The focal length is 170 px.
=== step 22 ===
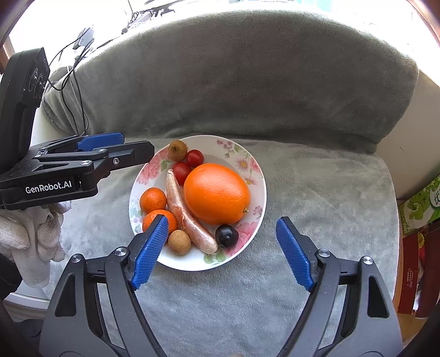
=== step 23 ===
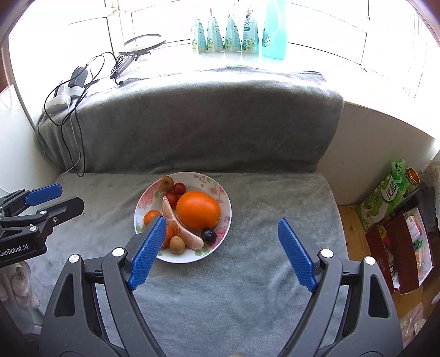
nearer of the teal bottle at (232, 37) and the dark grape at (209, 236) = dark grape
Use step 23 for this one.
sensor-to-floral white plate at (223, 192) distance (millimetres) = 309
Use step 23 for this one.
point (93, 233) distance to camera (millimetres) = 282
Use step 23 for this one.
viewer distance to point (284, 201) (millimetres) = 322
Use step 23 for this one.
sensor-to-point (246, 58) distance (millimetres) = 447
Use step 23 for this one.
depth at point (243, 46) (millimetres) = 494
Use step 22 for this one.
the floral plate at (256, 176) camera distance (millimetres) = 200
